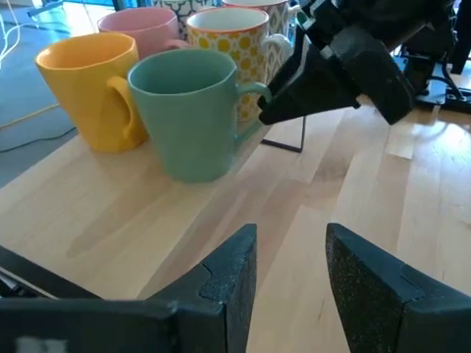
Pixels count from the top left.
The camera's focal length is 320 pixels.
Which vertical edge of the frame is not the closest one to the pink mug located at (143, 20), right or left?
right
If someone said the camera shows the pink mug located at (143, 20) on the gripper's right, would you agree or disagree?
disagree
